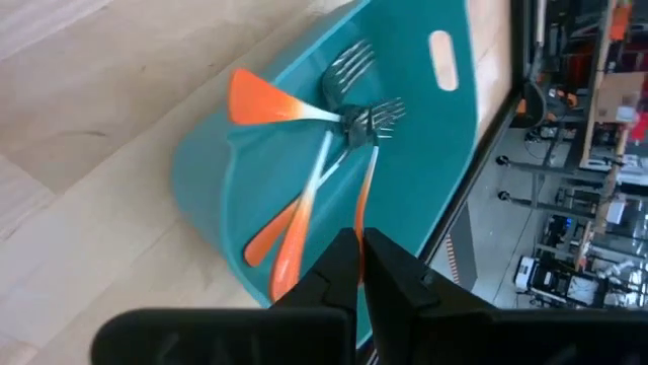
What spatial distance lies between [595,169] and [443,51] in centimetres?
369.7

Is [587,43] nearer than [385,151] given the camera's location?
No

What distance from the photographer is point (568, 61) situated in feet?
9.19

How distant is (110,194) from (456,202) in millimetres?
394

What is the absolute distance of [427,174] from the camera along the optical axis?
26.2 centimetres

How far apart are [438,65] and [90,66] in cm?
20.9

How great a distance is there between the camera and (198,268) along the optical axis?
19.2 cm

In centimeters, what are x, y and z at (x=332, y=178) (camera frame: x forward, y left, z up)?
(25.9, -0.4, 0.4)

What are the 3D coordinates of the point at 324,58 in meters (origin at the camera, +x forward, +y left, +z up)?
(0.230, 0.002, 0.088)

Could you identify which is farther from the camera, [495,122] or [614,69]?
[614,69]

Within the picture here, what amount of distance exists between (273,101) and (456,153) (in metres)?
0.17

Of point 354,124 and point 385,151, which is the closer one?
point 354,124

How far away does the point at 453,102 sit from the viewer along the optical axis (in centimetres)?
25.2

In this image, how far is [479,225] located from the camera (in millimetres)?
3340

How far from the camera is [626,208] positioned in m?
3.28

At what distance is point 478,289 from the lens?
375.4cm

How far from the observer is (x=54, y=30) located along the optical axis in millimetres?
127
